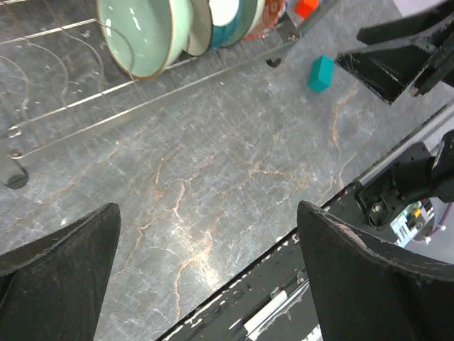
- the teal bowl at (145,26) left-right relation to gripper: Left
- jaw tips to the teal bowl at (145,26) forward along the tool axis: 0.245 m
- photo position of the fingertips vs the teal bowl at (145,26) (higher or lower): Lower
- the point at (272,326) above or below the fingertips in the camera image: Below
